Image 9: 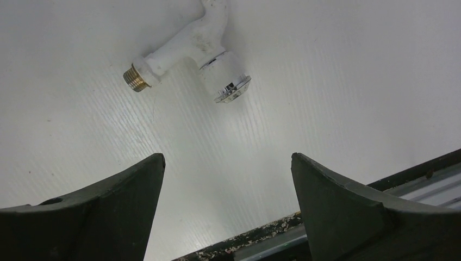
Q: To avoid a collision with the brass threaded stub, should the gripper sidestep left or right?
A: right
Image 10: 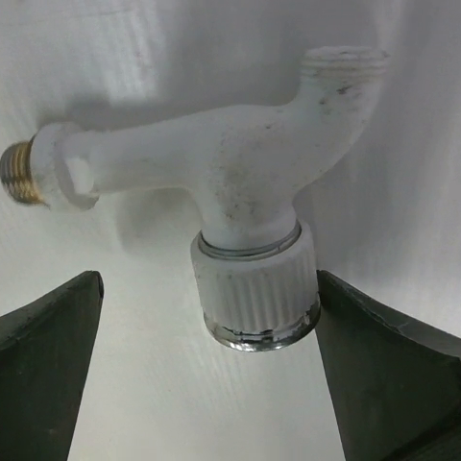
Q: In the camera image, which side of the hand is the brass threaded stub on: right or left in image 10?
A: left
